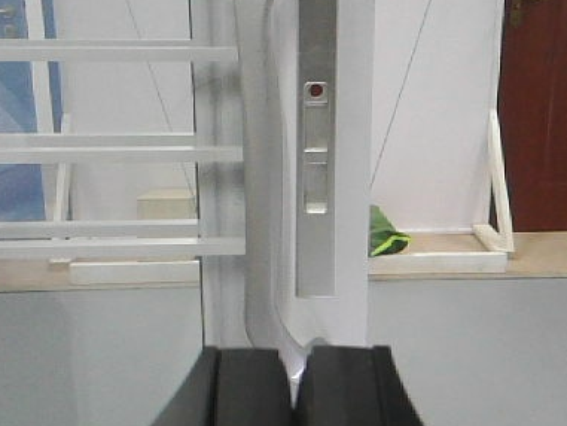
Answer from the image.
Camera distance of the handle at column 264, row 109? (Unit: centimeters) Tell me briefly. In this image, the depth of the handle at column 264, row 109 is roughly 44.2 centimeters.
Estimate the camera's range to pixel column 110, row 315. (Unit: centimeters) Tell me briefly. Seen from the camera, pixel column 110, row 315 lies at a depth of 54.1 centimeters.
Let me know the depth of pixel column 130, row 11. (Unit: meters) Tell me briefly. Pixel column 130, row 11 has a depth from the camera of 0.515 meters.
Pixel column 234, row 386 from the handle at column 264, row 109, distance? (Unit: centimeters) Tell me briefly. Pixel column 234, row 386 and the handle at column 264, row 109 are 35.3 centimeters apart.
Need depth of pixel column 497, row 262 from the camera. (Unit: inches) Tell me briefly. The camera is separated from pixel column 497, row 262 by 109.1 inches.
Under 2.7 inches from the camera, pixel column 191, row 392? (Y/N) N
